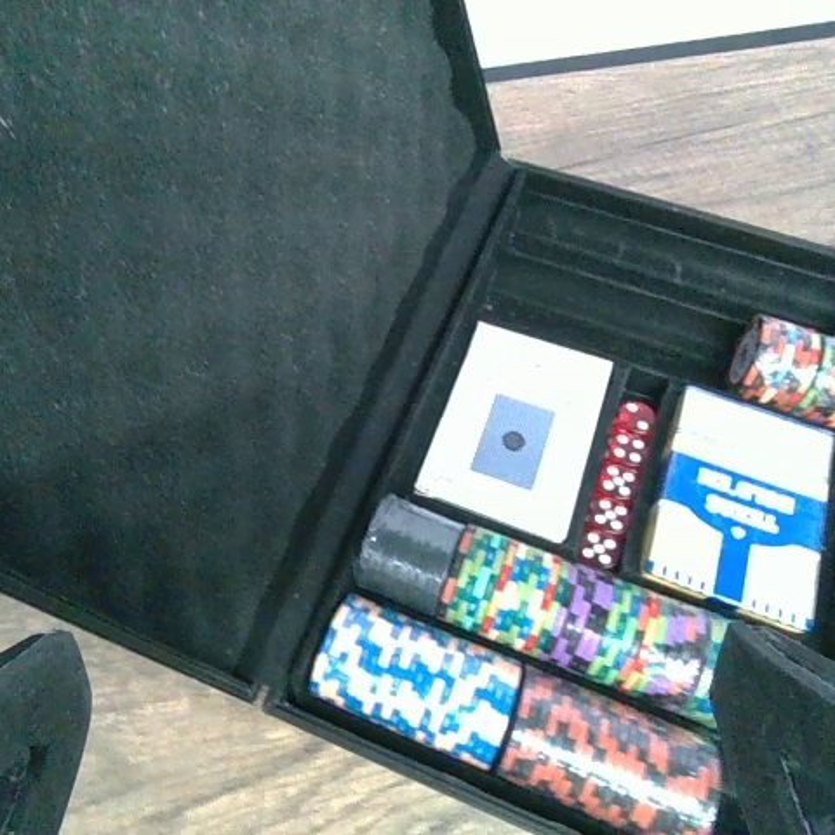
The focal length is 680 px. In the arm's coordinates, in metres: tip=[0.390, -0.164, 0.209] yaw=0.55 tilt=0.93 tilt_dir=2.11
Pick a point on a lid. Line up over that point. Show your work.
Lid: at (140, 230)
Where the gripper would land: (396, 744)
Error right in the image ≈ -0.067 m
Error up in the image ≈ 0.115 m
Image right, in the arm's axes = (cos(yaw), sin(yaw)) = (cos(0.55), sin(0.55)) = (0.853, 0.523)
Image up, in the arm's axes = (-sin(yaw), cos(yaw)) = (-0.523, 0.853)
Move = error right · image right + error up · image up = -0.067 · (0.853, 0.523) + 0.115 · (-0.523, 0.853) = (-0.117, 0.063) m
Goal = tip + move = (0.390, -0.164) + (-0.117, 0.063) = (0.273, -0.101) m
Distance to move = √((-0.117)² + 0.063²) = 0.133 m
Lined up to begin with (within 0.02 m)? 0.133 ≥ 0.02, so no
